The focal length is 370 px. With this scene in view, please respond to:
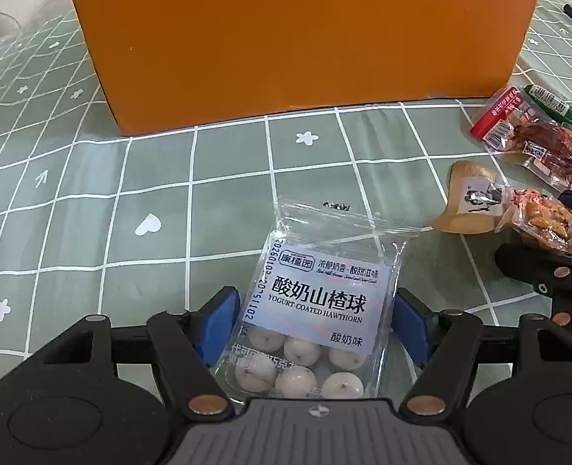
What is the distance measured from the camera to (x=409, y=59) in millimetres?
210

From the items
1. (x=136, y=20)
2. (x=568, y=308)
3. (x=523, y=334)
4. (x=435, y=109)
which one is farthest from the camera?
(x=435, y=109)

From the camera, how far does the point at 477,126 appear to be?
0.721 ft

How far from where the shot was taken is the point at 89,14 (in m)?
0.155

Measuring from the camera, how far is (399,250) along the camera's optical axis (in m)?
0.149

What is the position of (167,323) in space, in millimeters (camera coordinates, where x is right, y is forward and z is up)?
(-33, 96, -25)

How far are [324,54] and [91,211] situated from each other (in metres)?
0.167

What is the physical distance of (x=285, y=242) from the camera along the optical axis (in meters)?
0.154

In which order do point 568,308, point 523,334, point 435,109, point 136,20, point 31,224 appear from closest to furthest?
point 523,334 < point 568,308 < point 136,20 < point 31,224 < point 435,109

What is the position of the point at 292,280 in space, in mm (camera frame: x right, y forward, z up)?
(3, 145, -19)

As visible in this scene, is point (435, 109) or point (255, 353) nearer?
point (255, 353)

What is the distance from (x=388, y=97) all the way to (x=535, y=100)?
0.118m

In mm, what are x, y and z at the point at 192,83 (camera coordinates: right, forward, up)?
(-58, 208, 89)

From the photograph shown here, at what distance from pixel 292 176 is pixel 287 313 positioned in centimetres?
9.1

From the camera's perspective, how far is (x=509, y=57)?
0.694 ft

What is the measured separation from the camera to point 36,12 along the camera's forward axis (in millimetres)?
501

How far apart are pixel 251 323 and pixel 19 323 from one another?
0.136 metres

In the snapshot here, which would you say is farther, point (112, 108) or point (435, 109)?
point (435, 109)

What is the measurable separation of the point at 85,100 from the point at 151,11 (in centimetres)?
13.9

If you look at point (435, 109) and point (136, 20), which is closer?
point (136, 20)

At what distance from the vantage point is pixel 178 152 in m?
0.223

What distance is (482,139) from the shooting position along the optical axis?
21.8cm

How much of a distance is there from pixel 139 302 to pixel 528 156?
24.5cm
